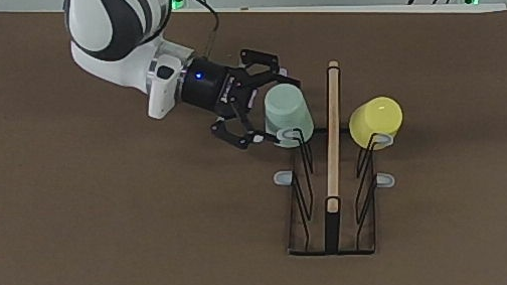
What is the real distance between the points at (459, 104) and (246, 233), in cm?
44.8
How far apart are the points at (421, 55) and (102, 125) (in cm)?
60.0
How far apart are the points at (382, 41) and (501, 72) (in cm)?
23.3
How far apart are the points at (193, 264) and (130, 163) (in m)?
0.219
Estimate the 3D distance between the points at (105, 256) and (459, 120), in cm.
63.0
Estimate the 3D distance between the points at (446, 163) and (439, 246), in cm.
15.4
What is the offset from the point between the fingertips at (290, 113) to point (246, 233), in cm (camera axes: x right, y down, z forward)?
-6.8, 18.6, 1.0
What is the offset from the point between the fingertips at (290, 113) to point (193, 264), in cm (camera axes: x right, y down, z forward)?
-14.4, 22.8, -2.5
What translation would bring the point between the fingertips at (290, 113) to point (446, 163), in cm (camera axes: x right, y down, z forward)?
25.8, 8.2, 9.2
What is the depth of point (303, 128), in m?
0.928
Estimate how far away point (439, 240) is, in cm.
96.1
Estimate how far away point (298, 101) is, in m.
0.920
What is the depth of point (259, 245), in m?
0.952
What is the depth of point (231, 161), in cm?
104.1
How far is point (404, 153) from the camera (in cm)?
105.5
